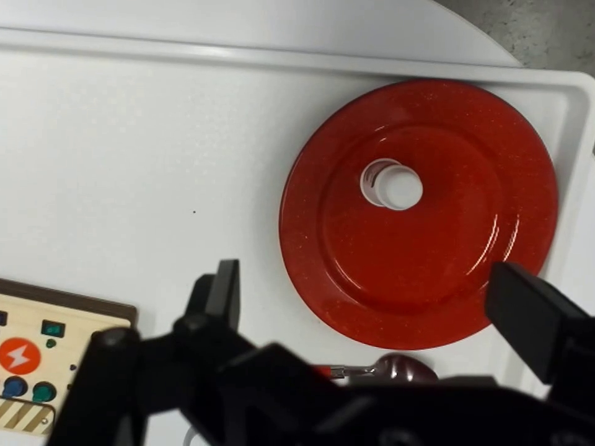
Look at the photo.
As seen in the photo, which lies farther from the camera: the spot at (286, 367) or the spot at (217, 69)?
1) the spot at (217, 69)
2) the spot at (286, 367)
1
For this image, determine the depth of the spot at (158, 207).
1) 16.6 in
2) 9.7 in
1
Verify: the spot at (263, 65) has smaller depth from the camera than the spot at (290, 375).
1) Yes
2) No
2
Depth of the spot at (266, 41) from the viewer?
1) 60.1 in
2) 15.4 in
3) 30.4 in
4) 7.8 in
2
Compute the norm of the vector from the spot at (266, 41) to the spot at (158, 207).
1) 7.0 in
2) 14.6 in
3) 30.3 in
1
How far would I have to move to get from the spot at (263, 65) to the spot at (290, 375) in a straight line?
1) 8.0 in
2) 13.4 in
2
The spot at (81, 133) is how far from the camera?
1) 15.7 in
2) 7.2 in
1
